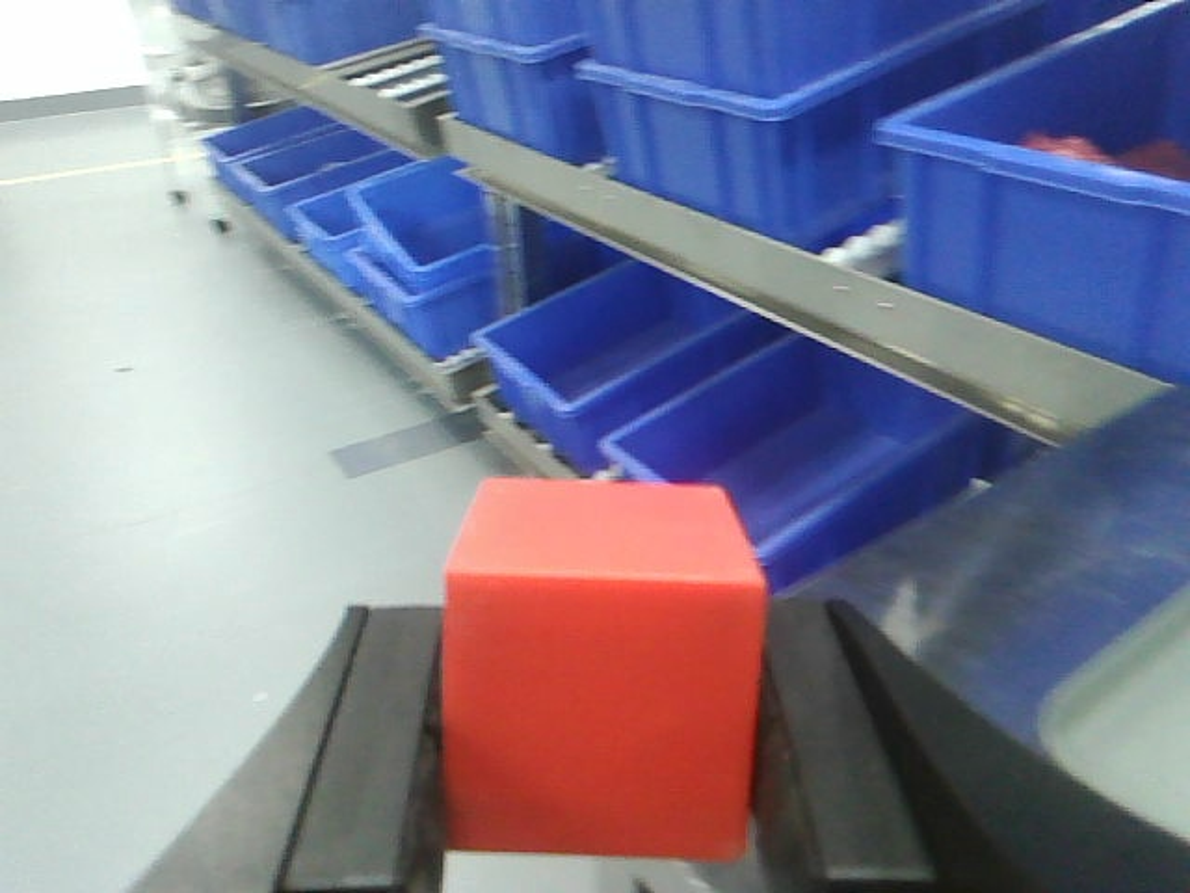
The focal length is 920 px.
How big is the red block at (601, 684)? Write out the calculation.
Real span: about 4.3 cm
Endpoints: (594, 853), (611, 483)
Span in pixels = sqrt((611 - 594)^2 + (853 - 483)^2) = 370 px
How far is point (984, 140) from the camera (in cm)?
87.8
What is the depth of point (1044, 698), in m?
0.390
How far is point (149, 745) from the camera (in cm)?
151.8
